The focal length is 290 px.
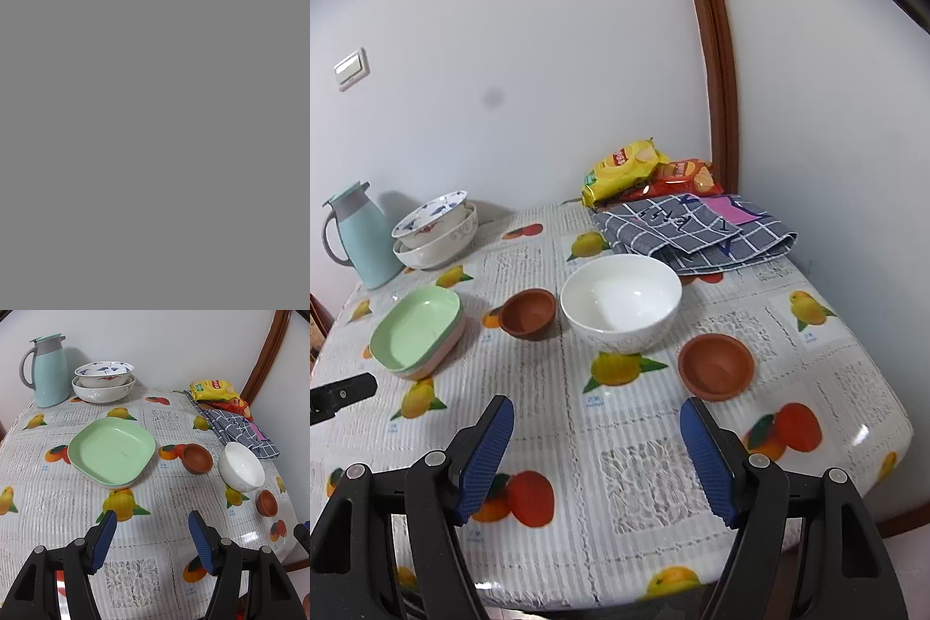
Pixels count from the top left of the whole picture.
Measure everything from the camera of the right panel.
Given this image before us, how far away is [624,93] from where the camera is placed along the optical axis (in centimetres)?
51.8

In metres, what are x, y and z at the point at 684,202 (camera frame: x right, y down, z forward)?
(0.106, -0.175, 0.449)

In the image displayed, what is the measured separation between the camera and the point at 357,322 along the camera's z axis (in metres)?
0.405

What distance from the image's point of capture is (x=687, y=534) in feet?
0.562

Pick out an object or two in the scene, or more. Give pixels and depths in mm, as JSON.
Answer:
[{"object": "checked cloth", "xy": [692, 230], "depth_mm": 421}, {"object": "pale blue jug", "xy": [357, 238], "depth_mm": 415}, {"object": "brown bowl", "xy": [528, 312], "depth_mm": 351}, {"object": "white bowl", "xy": [621, 301], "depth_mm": 342}]

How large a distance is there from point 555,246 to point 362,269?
1.476 ft

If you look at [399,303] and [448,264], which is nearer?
[399,303]

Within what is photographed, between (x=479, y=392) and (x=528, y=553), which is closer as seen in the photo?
(x=528, y=553)

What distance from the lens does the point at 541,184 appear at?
61.1 centimetres

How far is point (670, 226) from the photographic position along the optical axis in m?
0.430

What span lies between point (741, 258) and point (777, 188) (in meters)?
0.292

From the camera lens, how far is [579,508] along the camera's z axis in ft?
0.641

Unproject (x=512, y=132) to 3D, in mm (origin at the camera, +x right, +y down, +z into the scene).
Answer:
(-220, -383, 518)

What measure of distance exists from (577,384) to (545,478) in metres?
0.100

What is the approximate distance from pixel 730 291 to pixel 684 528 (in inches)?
10.90

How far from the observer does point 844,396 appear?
225 millimetres

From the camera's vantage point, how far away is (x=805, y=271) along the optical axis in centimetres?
50.8

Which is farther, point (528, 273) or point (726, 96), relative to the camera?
point (726, 96)
